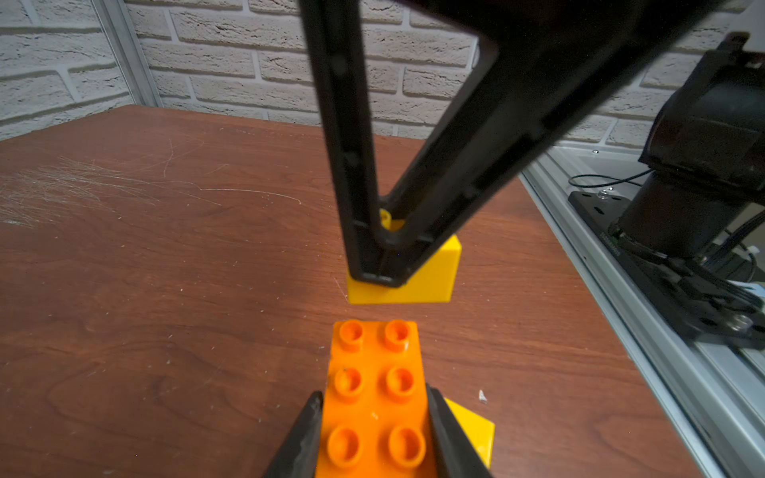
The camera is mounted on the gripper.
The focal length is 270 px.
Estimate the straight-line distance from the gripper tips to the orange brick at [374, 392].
My estimate: 0.3 inches.
